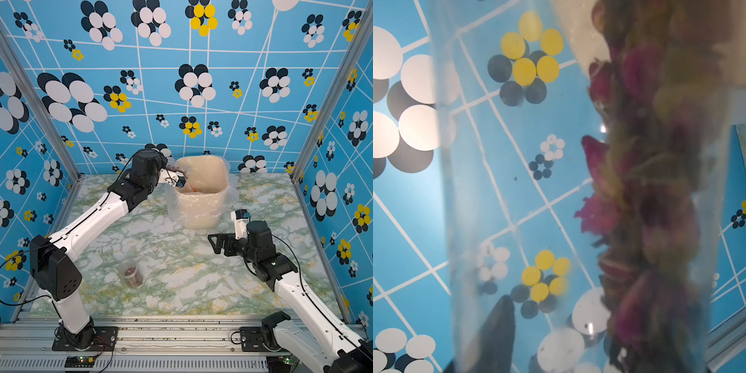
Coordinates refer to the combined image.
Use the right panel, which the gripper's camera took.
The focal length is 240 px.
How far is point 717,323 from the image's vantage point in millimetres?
523

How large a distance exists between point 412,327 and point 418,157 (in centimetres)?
25.0

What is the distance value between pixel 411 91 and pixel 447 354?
386mm

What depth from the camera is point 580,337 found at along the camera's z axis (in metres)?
0.234

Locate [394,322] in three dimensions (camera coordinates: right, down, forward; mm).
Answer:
(-247, 190, 394)

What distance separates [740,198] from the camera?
1.453 ft

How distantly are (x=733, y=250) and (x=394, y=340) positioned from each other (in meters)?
0.612

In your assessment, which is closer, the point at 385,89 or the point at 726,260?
the point at 385,89

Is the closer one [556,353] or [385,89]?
[556,353]

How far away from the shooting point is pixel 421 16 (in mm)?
292

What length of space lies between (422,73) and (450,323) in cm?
35.2

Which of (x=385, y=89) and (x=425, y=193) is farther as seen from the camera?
(x=425, y=193)

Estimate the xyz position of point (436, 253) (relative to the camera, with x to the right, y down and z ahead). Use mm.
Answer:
(-180, 92, 379)

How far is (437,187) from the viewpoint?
0.352m

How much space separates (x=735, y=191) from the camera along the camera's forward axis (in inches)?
17.26

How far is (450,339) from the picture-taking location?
420mm

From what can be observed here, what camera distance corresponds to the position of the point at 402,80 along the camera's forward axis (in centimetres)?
30.8

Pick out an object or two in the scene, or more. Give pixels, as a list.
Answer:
- moldy dried flower tea (645,192)
- clear jar (514,155)
